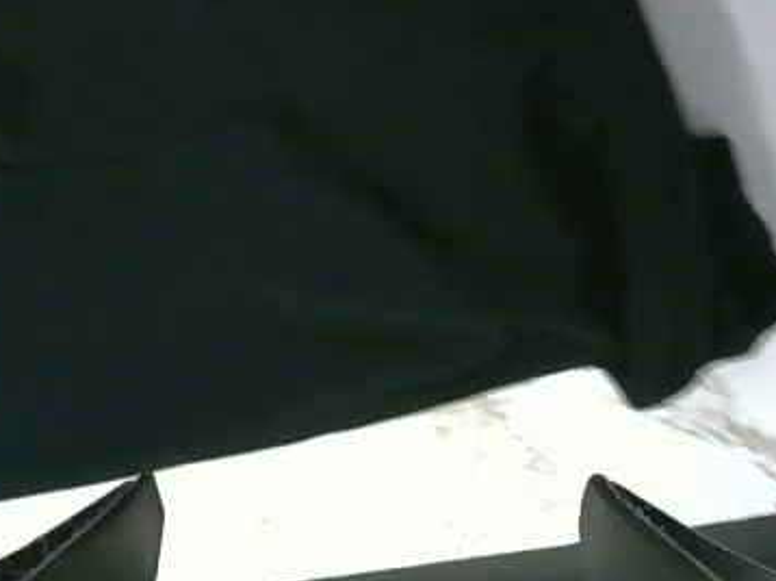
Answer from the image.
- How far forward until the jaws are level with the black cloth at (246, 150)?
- 135 mm
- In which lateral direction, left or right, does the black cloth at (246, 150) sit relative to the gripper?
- left
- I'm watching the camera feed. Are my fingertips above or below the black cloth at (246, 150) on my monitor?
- below
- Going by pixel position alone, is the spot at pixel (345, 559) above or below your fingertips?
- below
